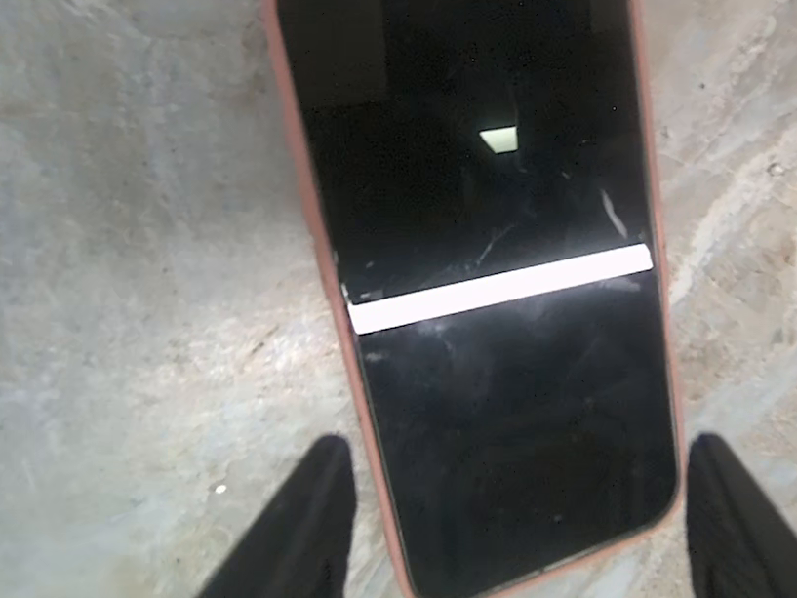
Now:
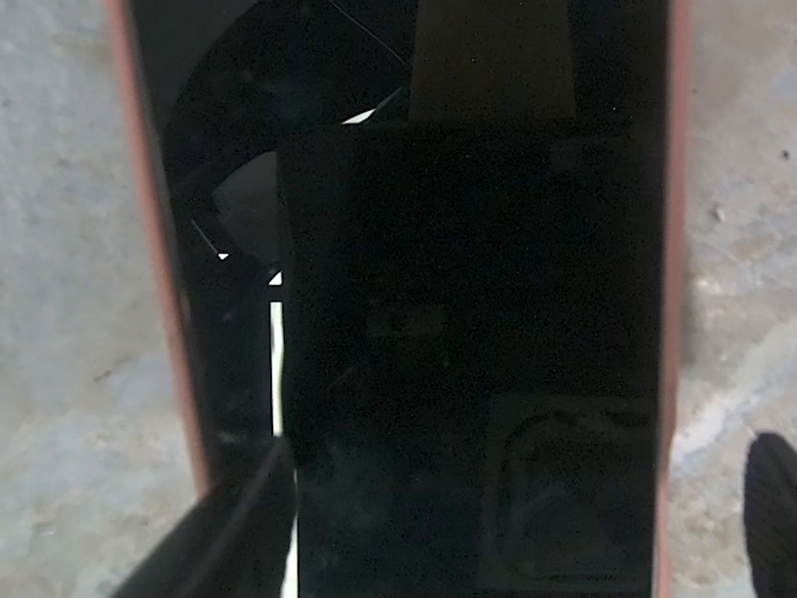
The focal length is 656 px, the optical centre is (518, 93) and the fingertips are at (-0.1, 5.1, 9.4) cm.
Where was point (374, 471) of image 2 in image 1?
[478, 355]
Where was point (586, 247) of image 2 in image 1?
[595, 169]
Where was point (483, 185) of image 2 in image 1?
[525, 140]
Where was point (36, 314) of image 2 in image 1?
[204, 309]
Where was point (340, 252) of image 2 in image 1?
[437, 205]
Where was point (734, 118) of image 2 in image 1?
[668, 68]
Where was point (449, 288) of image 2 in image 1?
[514, 216]
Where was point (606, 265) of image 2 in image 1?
[609, 179]
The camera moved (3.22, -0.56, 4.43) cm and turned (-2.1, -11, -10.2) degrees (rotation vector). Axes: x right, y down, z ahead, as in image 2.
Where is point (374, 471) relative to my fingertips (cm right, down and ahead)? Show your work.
In image 1: (478, 355)
Lens distortion: small
With the camera's turn undone = (478, 355) rotated by (2.1, 11, 10.2) degrees = (560, 328)
Disparity in x = 560 − 374 = 186 px
Pixels from centre = 560 − 518 = 42 px
Depth = (focal length × move right − pixels from centre × move ahead) ÷ disparity = (656 × 3.22 − 42 × 4.43) ÷ 186 = (2112.32 − 186.06) ÷ 186 = 1926.26 ÷ 186 = 10.4 cm
Right of the camera ≈ -2.3 cm
Down from the camera ≈ 5.6 cm
From the fingertips = (right, down, depth) − fingertips = (-2.3, 5.6, 10.4) − (-0.1, 5.1, 9.4) = (-2.2, 0.5, 1.0) cm
Between the fingers? maybe
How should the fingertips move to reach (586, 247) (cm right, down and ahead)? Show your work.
In image 1: (595, 169)
Lens distortion: small
With the camera's turn undone = (595, 169) rotated by (2.1, 11, 10.2) degrees = (713, 172)
Disparity in x = 713 − 586 = 127 px
Pixels from centre = 713 − 518 = 195 px
Depth = (focal length × move right − pixels from centre × move ahead) ÷ disparity = (656 × 3.22 − 195 × 4.43) ÷ 127 = (2112.32 − 863.85) ÷ 127 = 1248.47 ÷ 127 = 9.8 cm
Right of the camera = (x − centre x) × depth ÷ focal length = (586 − 518) × 9.8 ÷ 656 = 1.0 cm
Down from the camera = (y − centre y) × depth ÷ focal length = (247 − 93) × 9.8 ÷ 656 = 2.3 cm
From the fingertips = (right, down, depth) − fingertips = (1.0, 2.3, 9.8) − (-0.1, 5.1, 9.4) = (1.1, -2.8, 0.4) cm
Between the fingers? no
